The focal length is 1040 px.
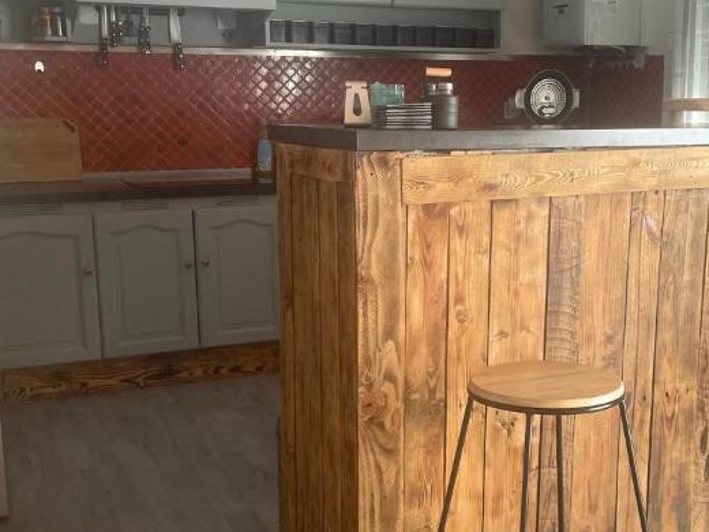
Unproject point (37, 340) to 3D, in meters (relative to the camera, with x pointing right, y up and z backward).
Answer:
(-1.34, -0.32, -4.61)

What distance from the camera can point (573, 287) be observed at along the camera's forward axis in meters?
2.41

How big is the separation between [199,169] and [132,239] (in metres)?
0.80

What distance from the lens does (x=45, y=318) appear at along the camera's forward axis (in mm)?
4610

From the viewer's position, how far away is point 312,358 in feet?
8.37

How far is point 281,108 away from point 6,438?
2213mm

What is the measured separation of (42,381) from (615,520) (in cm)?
291

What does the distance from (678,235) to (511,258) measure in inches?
18.5

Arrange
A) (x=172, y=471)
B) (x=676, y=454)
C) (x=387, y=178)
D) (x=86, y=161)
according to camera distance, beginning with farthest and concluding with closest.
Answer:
(x=86, y=161)
(x=172, y=471)
(x=676, y=454)
(x=387, y=178)

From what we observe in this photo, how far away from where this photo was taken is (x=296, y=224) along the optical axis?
2.59 m

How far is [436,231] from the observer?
2256mm

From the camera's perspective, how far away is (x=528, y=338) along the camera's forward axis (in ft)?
7.86

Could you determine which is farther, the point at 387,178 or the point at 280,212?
the point at 280,212

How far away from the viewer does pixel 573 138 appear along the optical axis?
2.29 m

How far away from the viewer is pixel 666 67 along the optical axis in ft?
18.3

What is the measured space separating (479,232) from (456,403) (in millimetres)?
394

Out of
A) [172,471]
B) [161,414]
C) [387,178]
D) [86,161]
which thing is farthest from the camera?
[86,161]

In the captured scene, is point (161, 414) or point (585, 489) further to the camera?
point (161, 414)

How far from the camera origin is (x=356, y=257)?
86.5 inches

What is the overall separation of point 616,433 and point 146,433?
7.19 feet

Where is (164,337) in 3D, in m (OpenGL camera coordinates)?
(-0.85, -0.33, -4.83)

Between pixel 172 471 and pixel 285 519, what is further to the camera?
pixel 172 471

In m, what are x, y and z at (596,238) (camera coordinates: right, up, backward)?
(0.57, 0.07, -2.42)
